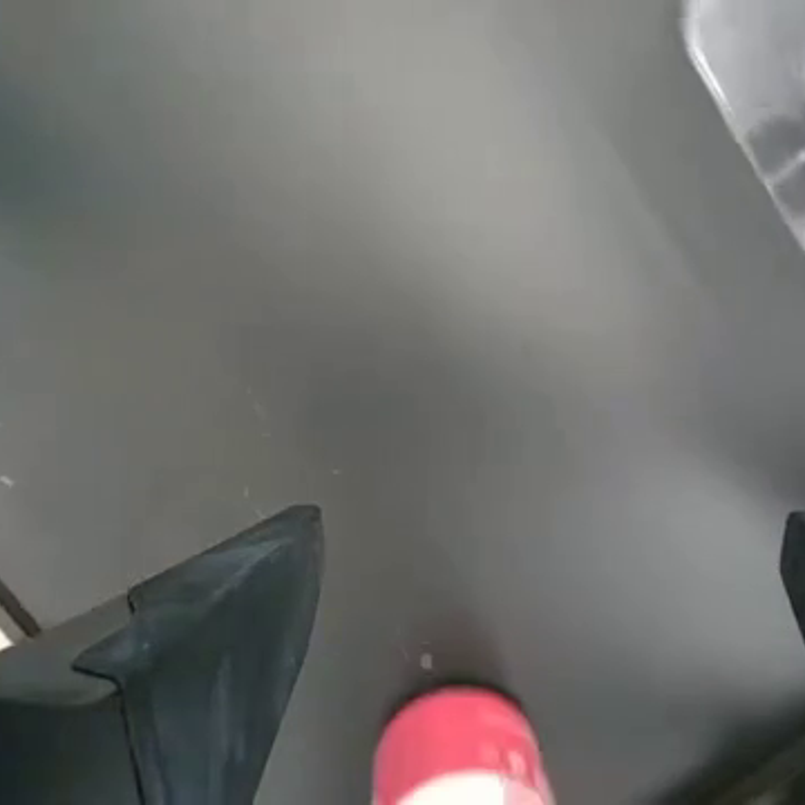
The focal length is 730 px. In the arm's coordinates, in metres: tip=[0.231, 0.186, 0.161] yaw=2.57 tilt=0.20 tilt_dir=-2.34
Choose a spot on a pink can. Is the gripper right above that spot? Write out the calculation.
Pink can: at (461, 756)
Going straight down, the gripper lands at: (497, 379)
Gap right in the image ~ -0.015 m
Gap up in the image ~ -0.127 m
Image right, in the arm's axes = (cos(yaw), sin(yaw)) = (cos(2.57), sin(2.57)) = (-0.841, 0.541)
Image up, in the arm's axes = (-sin(yaw), cos(yaw)) = (-0.541, -0.841)
Move = gap right * image right + gap up * image up = -0.015 * (-0.841, 0.541) + (-0.127) * (-0.541, -0.841) = (0.081, 0.099) m
Target = tip + move = (0.231, 0.186) + (0.081, 0.099) = (0.312, 0.285) m
Distance to move = sqrt(0.081**2 + 0.099**2) = 0.128 m
Lined up (within 0.02 m)? 0.128 >= 0.02, so no
